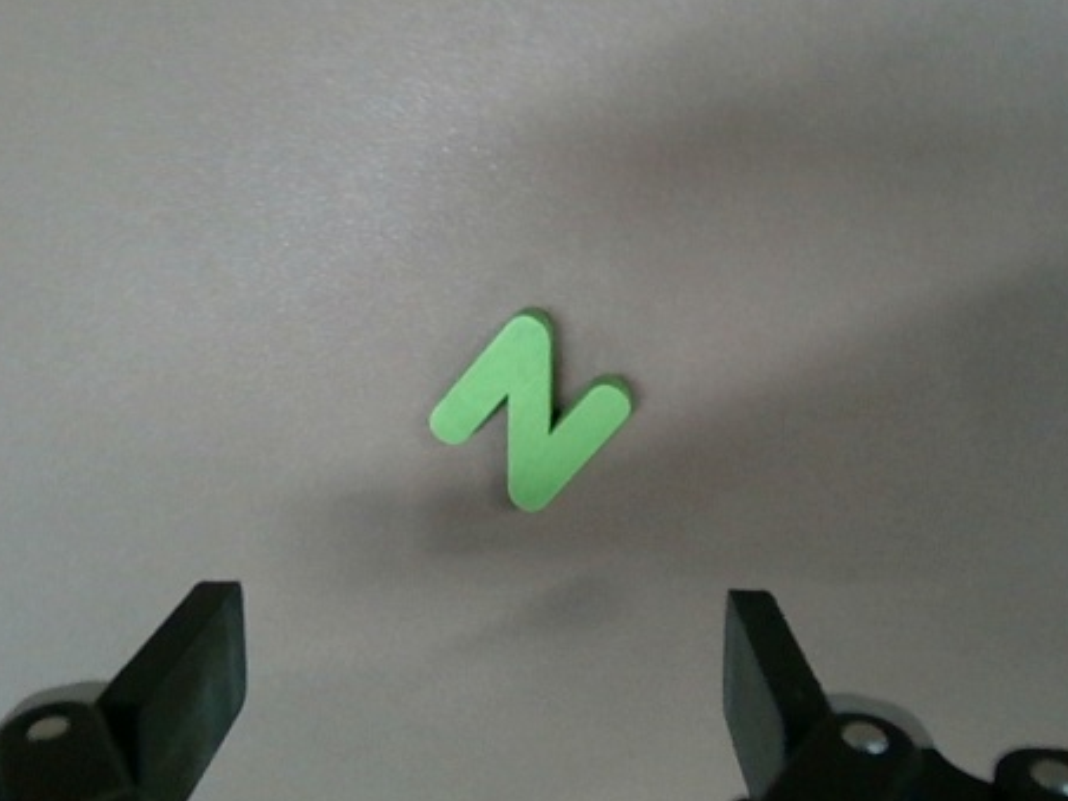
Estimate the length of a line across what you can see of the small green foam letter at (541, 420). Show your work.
Physical span ≈ 2.9 cm
Edges: (475, 362), (587, 460)
Apparent span = √((587 - 475)² + (460 - 362)²) = 149 px
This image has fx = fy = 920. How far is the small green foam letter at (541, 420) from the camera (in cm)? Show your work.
Distance = focal length · physical span / apparent span = 920 · 2.9 / 149 = 17.9 cm
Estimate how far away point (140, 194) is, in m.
0.190
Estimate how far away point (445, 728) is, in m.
0.201
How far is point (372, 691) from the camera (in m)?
0.202
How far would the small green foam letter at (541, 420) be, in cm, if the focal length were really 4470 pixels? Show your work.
Distance = focal length · physical span / apparent span = 4470 · 2.9 / 149 = 87.0 cm
